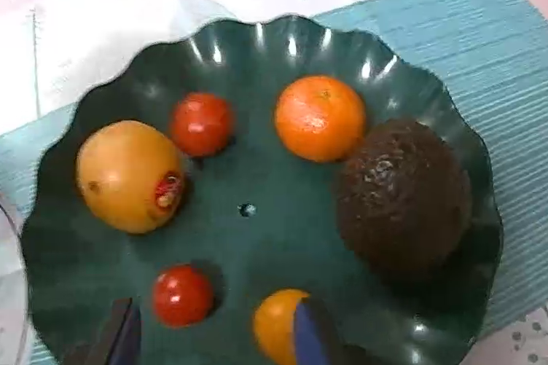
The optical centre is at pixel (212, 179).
[request] What is the position of the dark avocado expressed in the camera frame? Axes: x right, y down, z forward. Answer in cm.
[reply] (7.2, -0.1, 16.2)
